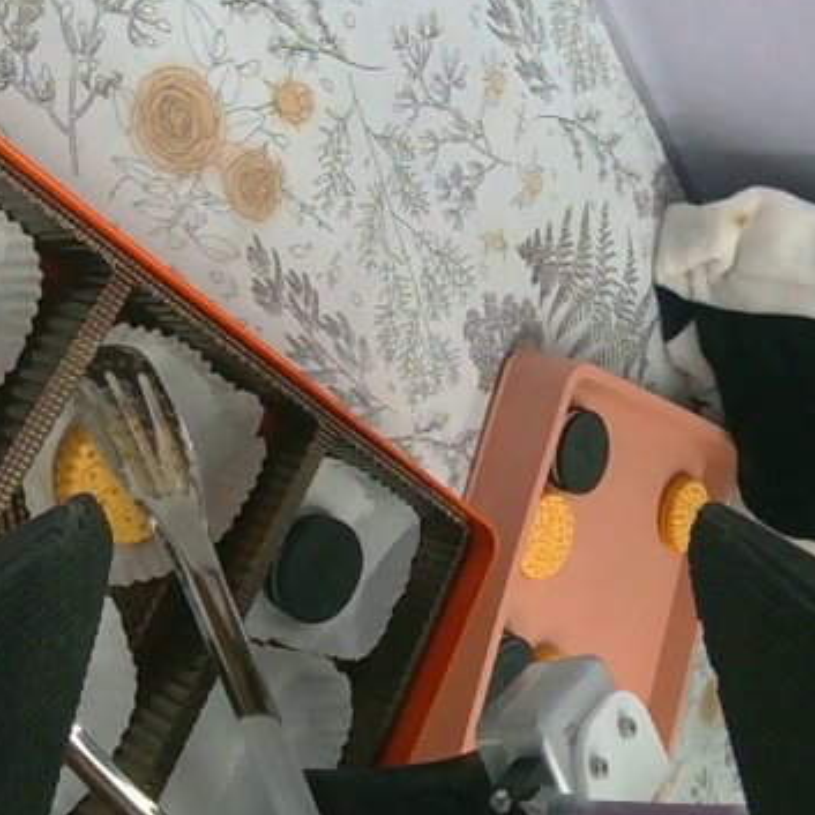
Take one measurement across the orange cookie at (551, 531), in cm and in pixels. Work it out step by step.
Real size ≈ 4.4 cm
Edges: (538, 577), (563, 495)
Size in the image = √((563 - 538)² + (577 - 495)²) = 86 px
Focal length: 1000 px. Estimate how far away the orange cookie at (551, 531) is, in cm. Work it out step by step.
Distance from the camera = focal length × real size / size in the image = 1000 × 4.4 / 86 = 51.2 cm
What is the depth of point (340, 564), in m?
0.43
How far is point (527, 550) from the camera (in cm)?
50.6
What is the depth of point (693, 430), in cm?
62.4
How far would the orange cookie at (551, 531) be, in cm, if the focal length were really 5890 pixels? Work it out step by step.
Distance from the camera = focal length × real size / size in the image = 5890 × 4.4 / 86 = 301.3 cm
